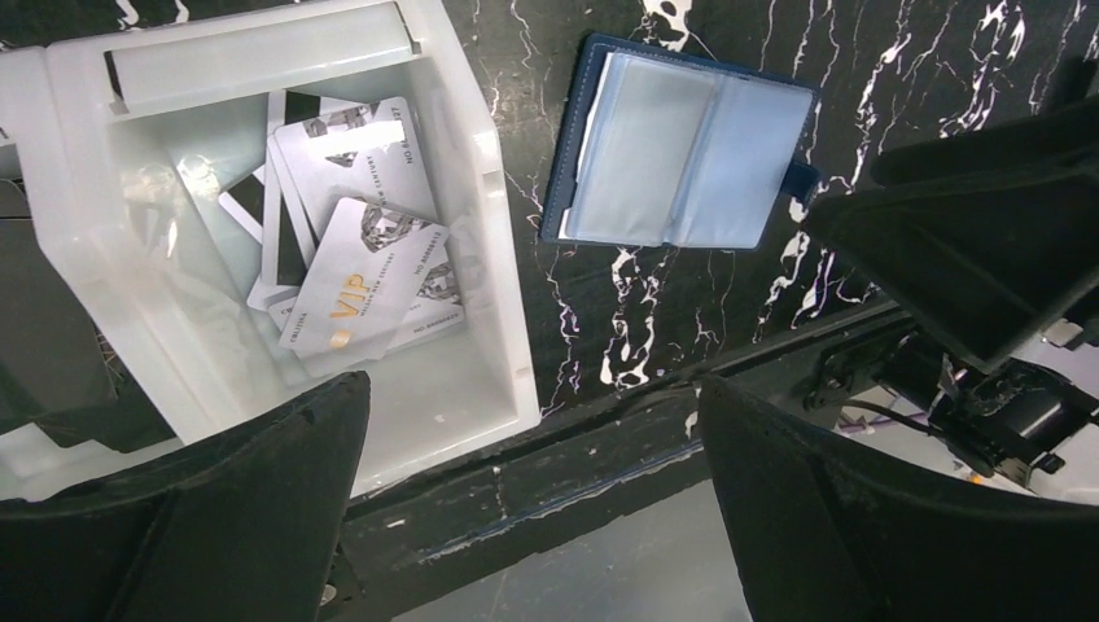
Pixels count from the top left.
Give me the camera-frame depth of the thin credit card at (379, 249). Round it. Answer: 25 cm
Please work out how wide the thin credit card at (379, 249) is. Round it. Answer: 5 cm
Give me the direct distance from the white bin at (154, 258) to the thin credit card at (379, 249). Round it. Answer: 10 cm
